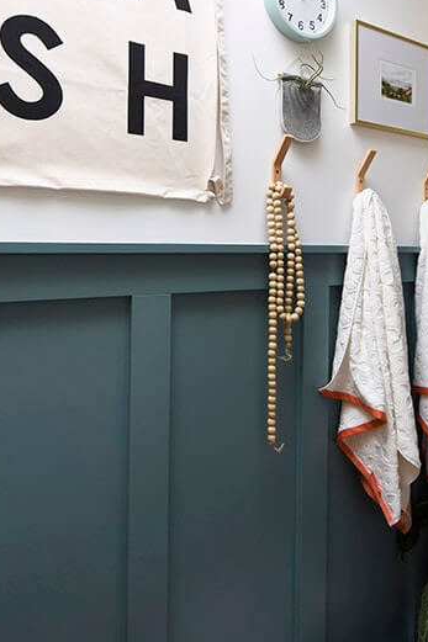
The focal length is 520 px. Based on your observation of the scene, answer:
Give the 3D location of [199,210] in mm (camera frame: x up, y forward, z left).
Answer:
(239, 1078, 31)

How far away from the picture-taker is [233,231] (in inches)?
44.1

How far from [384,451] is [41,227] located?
0.92 m

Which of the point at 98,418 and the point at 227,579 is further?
the point at 227,579

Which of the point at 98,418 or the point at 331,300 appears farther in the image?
the point at 331,300

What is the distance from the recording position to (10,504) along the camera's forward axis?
980mm

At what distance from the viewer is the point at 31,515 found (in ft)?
3.29

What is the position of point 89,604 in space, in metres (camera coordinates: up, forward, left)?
(-0.52, 1.08, 0.23)

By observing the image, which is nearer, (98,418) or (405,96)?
(98,418)

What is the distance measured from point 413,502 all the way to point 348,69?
1199 mm

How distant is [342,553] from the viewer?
139cm

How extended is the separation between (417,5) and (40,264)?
1.28 meters

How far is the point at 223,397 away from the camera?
1168 mm

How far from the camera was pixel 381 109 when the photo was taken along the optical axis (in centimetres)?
130

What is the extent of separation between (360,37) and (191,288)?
2.60 ft

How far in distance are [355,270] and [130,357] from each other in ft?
1.84

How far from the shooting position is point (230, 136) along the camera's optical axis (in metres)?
1.08

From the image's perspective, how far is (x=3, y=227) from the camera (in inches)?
35.3

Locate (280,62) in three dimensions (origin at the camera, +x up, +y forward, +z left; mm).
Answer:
(604, 1123, -155)

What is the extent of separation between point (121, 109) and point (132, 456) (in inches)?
26.4

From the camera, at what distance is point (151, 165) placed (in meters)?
1.00
